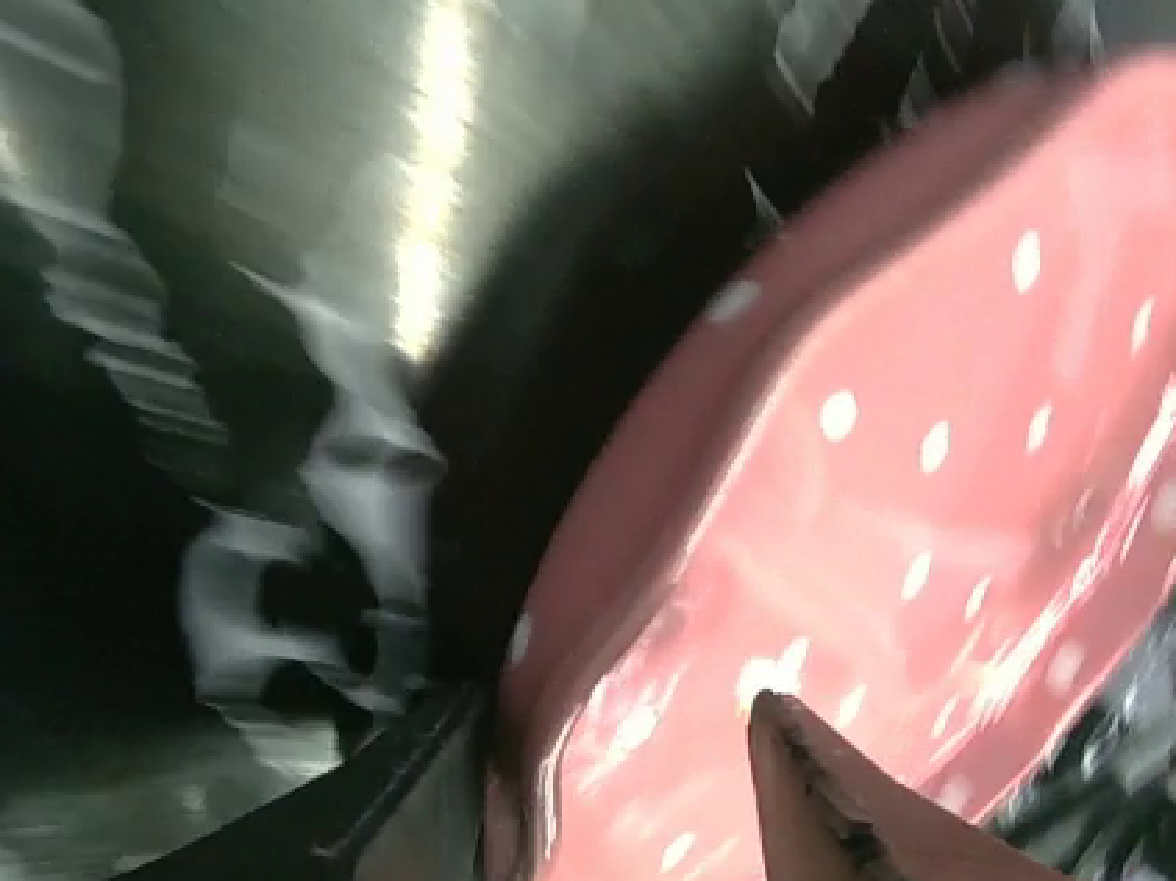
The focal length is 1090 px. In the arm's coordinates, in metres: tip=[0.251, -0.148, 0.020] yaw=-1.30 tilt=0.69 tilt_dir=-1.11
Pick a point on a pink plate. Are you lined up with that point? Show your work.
Pink plate: pixel (941, 448)
Where the gripper would land, going straight down: (606, 711)
Gap right in the picture ≈ 0.066 m
Gap up in the picture ≈ 0.016 m
Picture right, in the arm's axes = (cos(yaw), sin(yaw)) = (cos(-1.30), sin(-1.30)) = (0.267, -0.964)
Picture up, in the arm's axes = (-sin(yaw), cos(yaw)) = (0.964, 0.267)
Move = gap right × picture right + gap up × picture up = 0.066 × (0.267, -0.964) + 0.016 × (0.964, 0.267) = (0.033, -0.059) m
Goal = tip + move = (0.251, -0.148) + (0.033, -0.059) = (0.284, -0.207) m
Distance to move = √(0.033² + (-0.059)²) = 0.068 m
Lined up (within 0.02 m)? 0.068 ≥ 0.02, so no
